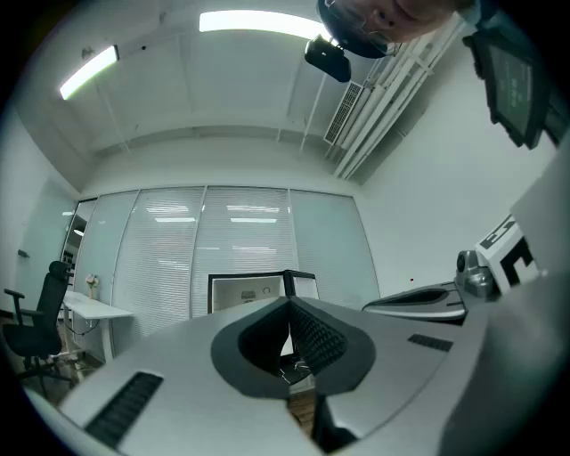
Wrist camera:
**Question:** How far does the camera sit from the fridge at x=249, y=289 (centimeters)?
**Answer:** about 85.5 centimeters

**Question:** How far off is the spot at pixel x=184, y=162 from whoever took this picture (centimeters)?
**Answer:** about 167.0 centimeters

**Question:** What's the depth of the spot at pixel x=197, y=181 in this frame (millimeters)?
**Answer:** about 1598 millimeters

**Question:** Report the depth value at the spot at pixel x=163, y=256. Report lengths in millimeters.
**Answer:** about 1188 millimeters

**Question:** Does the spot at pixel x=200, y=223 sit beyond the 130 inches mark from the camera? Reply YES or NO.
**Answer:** NO

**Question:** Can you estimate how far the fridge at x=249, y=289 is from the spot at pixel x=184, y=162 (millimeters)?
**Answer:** about 2135 millimeters

